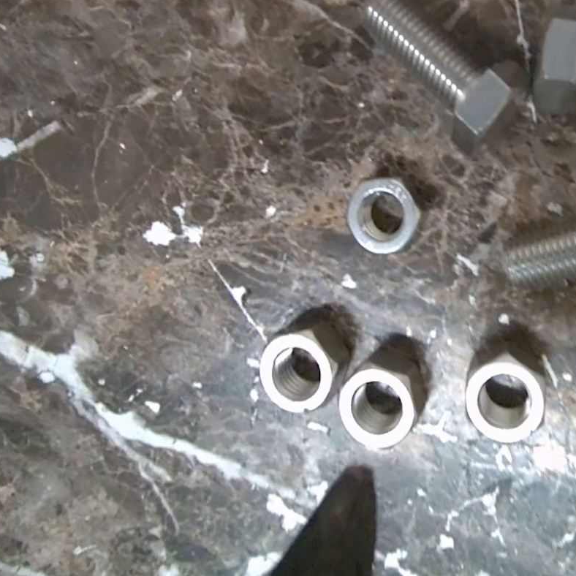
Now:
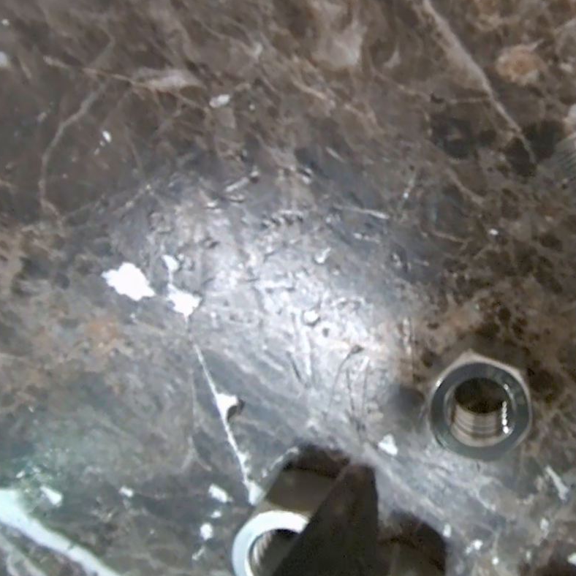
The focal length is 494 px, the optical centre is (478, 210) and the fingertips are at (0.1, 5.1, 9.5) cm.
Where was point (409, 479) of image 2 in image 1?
[370, 301]
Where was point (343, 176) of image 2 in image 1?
[261, 109]
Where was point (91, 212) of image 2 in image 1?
[126, 197]
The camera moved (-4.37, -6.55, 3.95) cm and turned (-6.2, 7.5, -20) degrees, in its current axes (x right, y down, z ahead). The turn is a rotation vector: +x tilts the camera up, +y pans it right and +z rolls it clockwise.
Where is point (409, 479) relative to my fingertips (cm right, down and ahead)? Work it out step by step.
In image 1: (370, 301)
Lens distortion: small
With the camera's turn undone = (370, 301) rotated by (6.2, -7.5, 20) degrees = (286, 195)
Disparity in y = 195 - 479 = -284 px
Pixels from centre = 195 - 210 = -15 px
Depth = (focal length * move down - pixels from centre * move ahead) / disparity = (494 * (-6.55) - (-15) * 3.95) / (-284) = (-3235.7 - (-59.25)) / (-284) = -3176.45 / (-284) = 11.2 cm
Right of the camera ~ -1.6 cm
Down from the camera ~ 5.7 cm
Offset = (right, down, depth) - fingertips = (-1.6, 5.7, 11.2) - (0.1, 5.1, 9.5) = (-1.7, 0.6, 1.7) cm
Between the fingers? maybe
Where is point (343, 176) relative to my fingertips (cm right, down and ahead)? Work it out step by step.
In image 1: (261, 109)
Lens distortion: small
With the camera's turn undone = (261, 109) rotated by (6.2, -7.5, 20) degrees = (234, -44)
Disparity in y = -44 - 176 = -220 px
Pixels from centre = -44 - 210 = -254 px
Depth = (focal length * move down - pixels from centre * move ahead) / disparity = (494 * (-6.55) - (-254) * 3.95) / (-220) = (-3235.7 - (-1003.3)) / (-220) = -2232.4 / (-220) = 10.1 cm
Right of the camera = (x - centre x) * depth / focal length = (343 - 478) * 10.1 / 494 = -2.8 cm
Down from the camera = (y - centre y) * depth / focal length = (176 - 210) * 10.1 / 494 = -0.7 cm
Offset = (right, down, depth) - fingertips = (-2.8, -0.7, 10.1) - (0.1, 5.1, 9.5) = (-2.9, -5.8, 0.6) cm
Between the fingers? no
